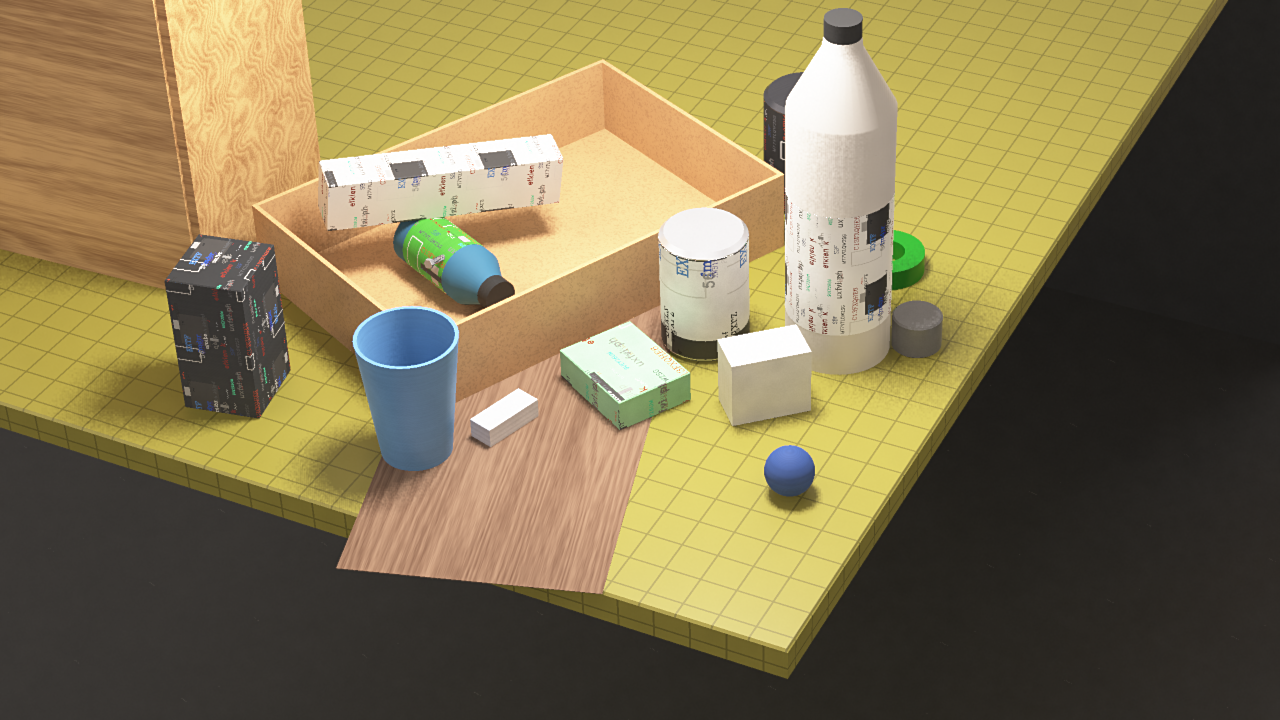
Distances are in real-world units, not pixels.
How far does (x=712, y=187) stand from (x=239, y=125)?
427 mm

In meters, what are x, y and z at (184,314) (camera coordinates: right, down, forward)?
(-0.364, -0.036, 2.112)

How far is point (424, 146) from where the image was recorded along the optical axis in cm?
236.4

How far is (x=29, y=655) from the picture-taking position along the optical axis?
10.699 feet

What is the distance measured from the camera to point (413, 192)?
2263mm

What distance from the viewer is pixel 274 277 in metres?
2.145

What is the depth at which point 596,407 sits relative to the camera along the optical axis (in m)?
2.153

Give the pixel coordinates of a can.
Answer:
[703,281]

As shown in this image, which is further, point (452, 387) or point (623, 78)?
point (623, 78)

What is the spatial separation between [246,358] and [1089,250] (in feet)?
6.232

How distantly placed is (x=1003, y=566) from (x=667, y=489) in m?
1.353

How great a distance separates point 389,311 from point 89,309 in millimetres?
348

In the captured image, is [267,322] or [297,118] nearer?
[267,322]

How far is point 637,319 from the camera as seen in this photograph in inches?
88.71

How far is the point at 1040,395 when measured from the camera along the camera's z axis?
11.880ft

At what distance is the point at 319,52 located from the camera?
2.635 metres

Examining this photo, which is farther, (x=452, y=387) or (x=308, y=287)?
(x=308, y=287)

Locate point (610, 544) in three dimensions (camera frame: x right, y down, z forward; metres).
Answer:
(-0.023, 0.141, 2.019)
